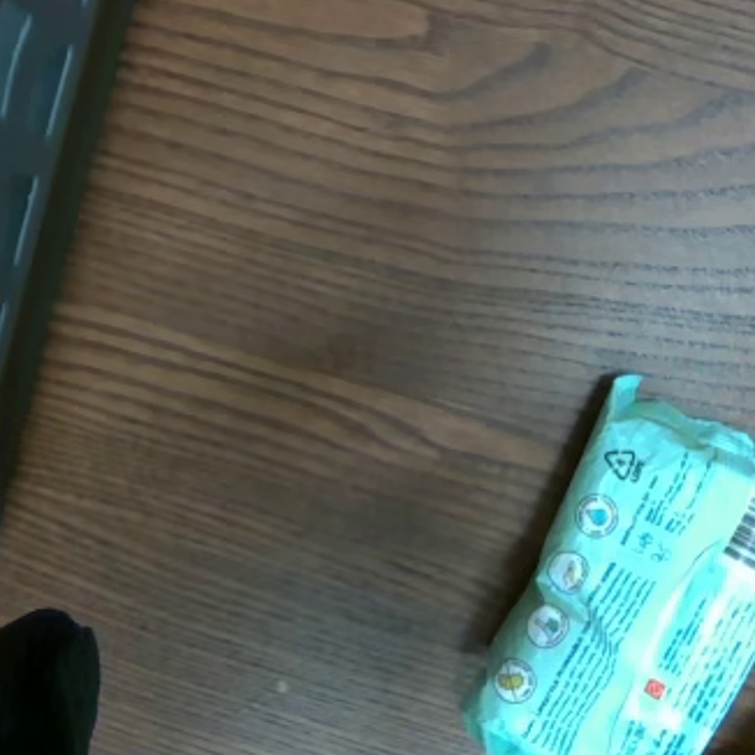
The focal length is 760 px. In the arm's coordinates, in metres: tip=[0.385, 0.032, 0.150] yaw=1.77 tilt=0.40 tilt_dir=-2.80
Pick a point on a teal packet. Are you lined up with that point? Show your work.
Teal packet: pixel (626, 644)
Spot straight below the gripper: (476, 463)
Error right in the picture ≈ 0.047 m
Error up in the picture ≈ -0.051 m
Picture right, in the arm's axes = (cos(yaw), sin(yaw)) = (cos(1.77), sin(1.77)) = (-0.198, 0.980)
Picture up, in the arm's axes = (-sin(yaw), cos(yaw)) = (-0.980, -0.198)
Move = error right × picture right + error up × picture up = 0.047 × (-0.198, 0.980) + (-0.051) × (-0.980, -0.198) = (0.041, 0.056) m
Target = tip + move = (0.385, 0.032) + (0.041, 0.056) = (0.426, 0.088) m
Length of the move = √(0.041² + 0.056²) = 0.069 m
Lined up (within 0.02 m)? 0.069 ≥ 0.02, so no
